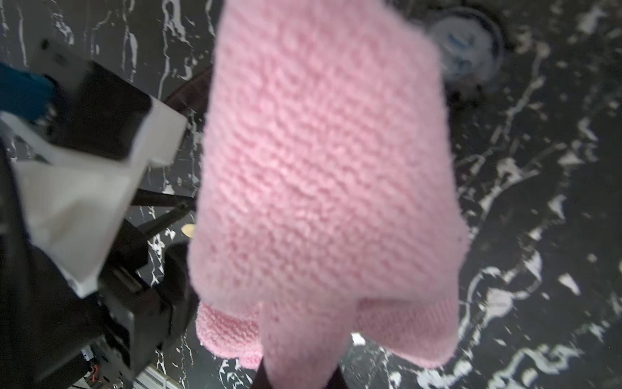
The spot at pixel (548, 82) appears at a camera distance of 0.112m.
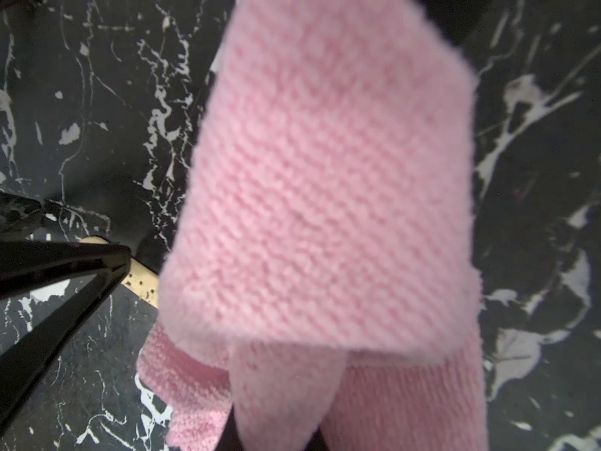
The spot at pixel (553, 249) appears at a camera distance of 0.091m.
